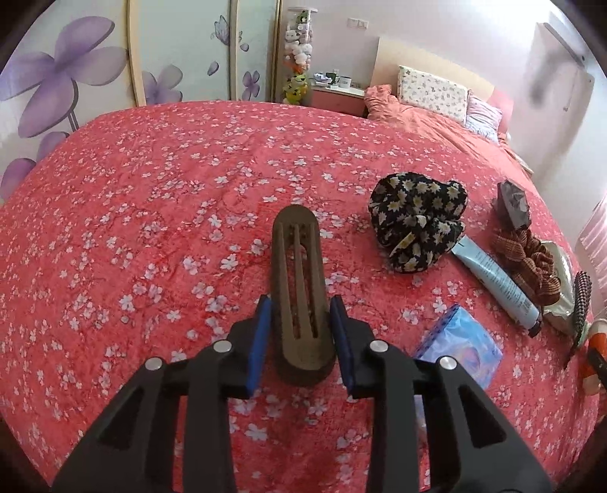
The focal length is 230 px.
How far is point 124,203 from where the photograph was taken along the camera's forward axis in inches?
6.74

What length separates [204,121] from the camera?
0.953ft

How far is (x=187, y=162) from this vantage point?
21.6 centimetres

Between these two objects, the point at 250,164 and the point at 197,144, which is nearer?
the point at 250,164

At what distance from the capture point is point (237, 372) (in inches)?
2.62

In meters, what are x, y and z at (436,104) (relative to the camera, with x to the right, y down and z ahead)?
(1.085, -1.166, 1.403)

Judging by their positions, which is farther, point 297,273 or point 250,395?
point 297,273

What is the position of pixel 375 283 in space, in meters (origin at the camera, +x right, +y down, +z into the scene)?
(0.048, 0.024, 0.148)

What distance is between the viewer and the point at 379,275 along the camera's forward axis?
0.152m

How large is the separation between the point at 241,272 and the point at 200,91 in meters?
1.224

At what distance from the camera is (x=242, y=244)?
0.514ft

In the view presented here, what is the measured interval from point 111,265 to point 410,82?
6.818 feet

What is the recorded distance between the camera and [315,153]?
0.247 metres

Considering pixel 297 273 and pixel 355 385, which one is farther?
pixel 297 273

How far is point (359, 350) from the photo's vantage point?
76 millimetres

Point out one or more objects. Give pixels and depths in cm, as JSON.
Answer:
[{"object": "long brown slotted hair clip", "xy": [299, 288], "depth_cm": 12.0}]

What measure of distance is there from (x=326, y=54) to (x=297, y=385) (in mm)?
2277

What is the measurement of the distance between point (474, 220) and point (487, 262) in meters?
0.077
